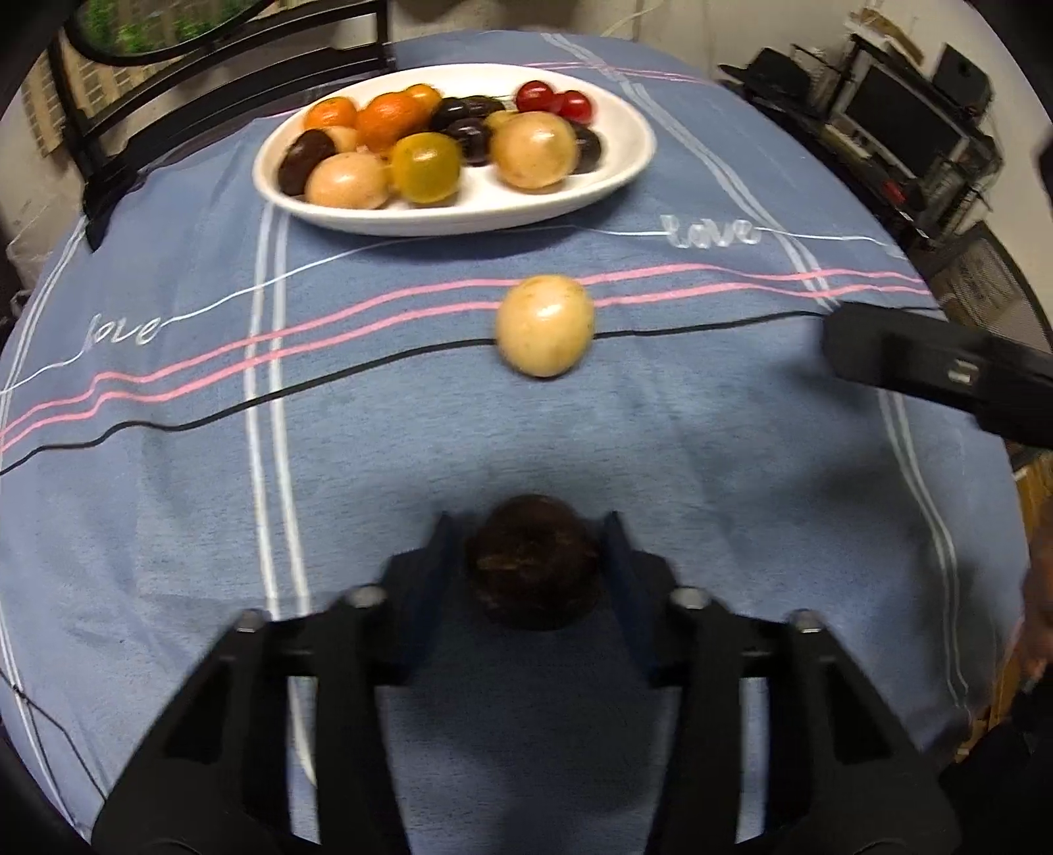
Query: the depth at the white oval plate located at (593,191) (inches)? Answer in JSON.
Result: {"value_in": 6}
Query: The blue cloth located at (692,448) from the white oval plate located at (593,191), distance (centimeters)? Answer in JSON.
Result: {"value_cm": 12}
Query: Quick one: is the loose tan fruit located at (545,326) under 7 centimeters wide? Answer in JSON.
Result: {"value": true}
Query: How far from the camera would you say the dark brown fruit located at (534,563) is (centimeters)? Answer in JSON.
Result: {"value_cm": 11}
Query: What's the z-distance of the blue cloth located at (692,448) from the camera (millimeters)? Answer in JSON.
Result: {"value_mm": 150}
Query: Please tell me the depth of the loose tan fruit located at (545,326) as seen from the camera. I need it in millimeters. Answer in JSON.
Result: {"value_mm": 136}
